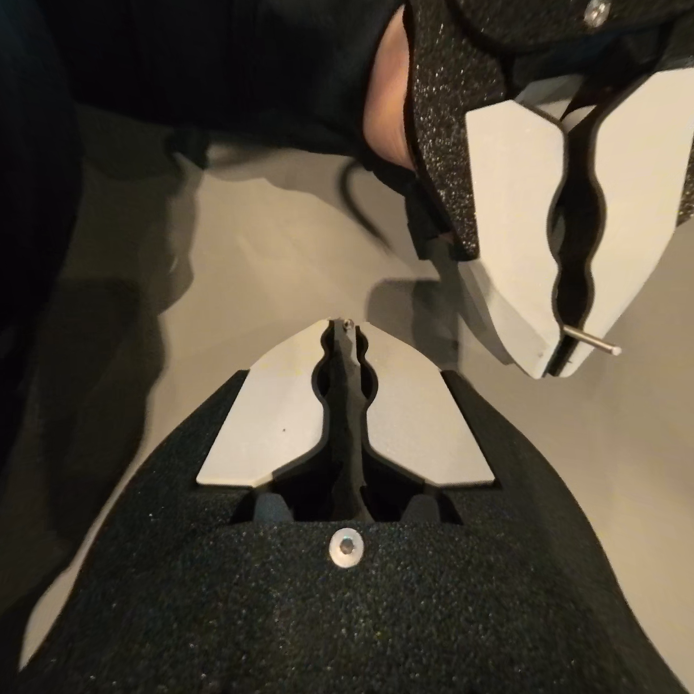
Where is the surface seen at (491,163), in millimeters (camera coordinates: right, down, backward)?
(43, -54, -86)

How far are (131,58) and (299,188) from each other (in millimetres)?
100

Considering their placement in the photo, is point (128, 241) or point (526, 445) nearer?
point (526, 445)

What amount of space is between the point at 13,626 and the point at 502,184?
25.2 centimetres

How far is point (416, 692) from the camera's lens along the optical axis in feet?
0.116

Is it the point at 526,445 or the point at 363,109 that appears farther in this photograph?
the point at 363,109

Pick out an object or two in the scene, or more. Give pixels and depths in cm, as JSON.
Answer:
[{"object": "bench", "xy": [262, 244], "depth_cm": 16.5}]

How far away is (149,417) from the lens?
143mm

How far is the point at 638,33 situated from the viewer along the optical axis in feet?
0.251

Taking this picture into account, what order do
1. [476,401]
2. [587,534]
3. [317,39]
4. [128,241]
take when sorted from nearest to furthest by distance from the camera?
[587,534]
[476,401]
[317,39]
[128,241]

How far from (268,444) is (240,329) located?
0.317 ft

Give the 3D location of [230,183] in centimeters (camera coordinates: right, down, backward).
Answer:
(-6.9, -9.8, -17.4)

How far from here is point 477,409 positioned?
8.0cm

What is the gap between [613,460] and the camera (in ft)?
0.454

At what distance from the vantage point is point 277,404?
82mm

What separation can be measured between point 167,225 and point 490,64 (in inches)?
6.59

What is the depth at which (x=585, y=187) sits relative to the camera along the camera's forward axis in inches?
3.52

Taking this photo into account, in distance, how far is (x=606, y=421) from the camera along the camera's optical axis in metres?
0.143
